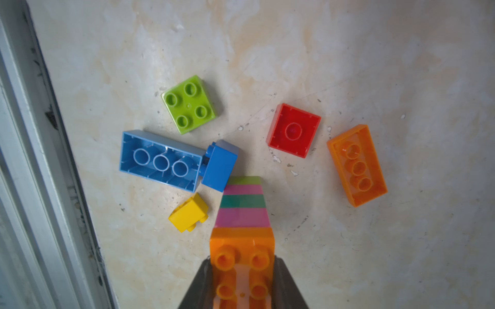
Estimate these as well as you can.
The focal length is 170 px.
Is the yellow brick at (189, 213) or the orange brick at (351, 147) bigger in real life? orange brick
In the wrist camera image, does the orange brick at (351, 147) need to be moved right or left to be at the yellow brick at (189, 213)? left
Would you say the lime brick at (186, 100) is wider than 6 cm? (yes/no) No.
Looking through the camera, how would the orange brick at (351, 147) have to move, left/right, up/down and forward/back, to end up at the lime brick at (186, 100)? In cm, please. left by 14.0, up by 3.2 and back by 2.1
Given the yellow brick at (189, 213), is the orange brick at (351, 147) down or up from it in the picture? up
